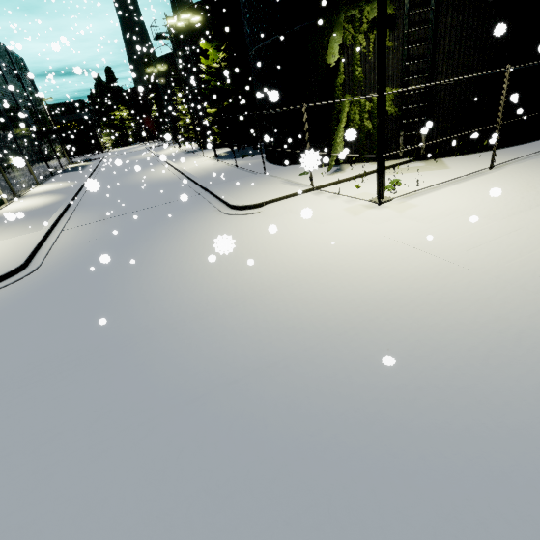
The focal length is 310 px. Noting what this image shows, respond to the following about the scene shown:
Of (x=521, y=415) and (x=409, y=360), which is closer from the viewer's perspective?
(x=521, y=415)

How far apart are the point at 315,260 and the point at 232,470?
197 inches

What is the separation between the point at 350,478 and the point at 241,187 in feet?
43.2

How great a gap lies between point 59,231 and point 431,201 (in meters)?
15.1

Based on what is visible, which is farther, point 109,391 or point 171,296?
point 171,296

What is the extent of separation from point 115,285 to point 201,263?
7.55ft

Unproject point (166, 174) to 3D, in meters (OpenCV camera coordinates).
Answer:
(-8.17, -7.55, 24.58)

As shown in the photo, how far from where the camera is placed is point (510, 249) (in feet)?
21.2

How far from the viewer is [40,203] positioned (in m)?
22.8

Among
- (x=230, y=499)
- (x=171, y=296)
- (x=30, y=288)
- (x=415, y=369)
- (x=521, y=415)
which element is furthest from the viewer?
(x=30, y=288)

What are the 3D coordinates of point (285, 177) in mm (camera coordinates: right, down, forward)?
(751, -4485, 15059)

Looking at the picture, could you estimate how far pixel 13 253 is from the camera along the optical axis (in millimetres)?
11429

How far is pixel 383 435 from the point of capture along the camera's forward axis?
347cm

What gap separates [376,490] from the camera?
3.01 meters

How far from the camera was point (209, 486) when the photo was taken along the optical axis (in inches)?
130

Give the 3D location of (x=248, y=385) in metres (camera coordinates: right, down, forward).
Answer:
(-0.30, 1.67, 4.41)

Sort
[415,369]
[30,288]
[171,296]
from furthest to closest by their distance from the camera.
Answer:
[30,288] > [171,296] > [415,369]

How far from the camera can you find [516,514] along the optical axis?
267 centimetres

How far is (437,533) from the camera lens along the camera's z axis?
2.64 meters

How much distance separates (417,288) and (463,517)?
376cm

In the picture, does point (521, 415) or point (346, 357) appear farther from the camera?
point (346, 357)

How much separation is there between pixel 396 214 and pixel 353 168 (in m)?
6.04

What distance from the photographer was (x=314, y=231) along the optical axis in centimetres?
913
